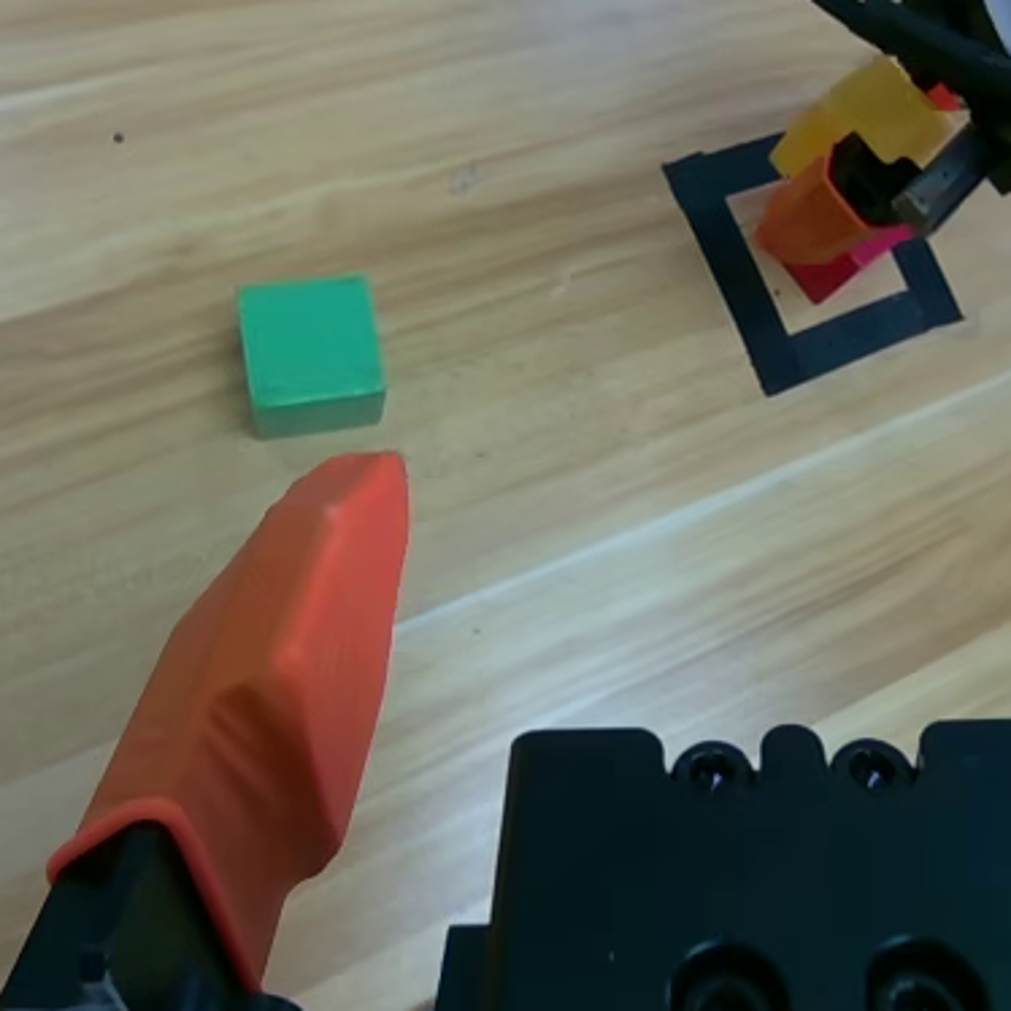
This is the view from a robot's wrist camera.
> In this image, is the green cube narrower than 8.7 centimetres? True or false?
true
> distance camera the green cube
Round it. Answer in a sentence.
It's roughly 33 centimetres from the lens.
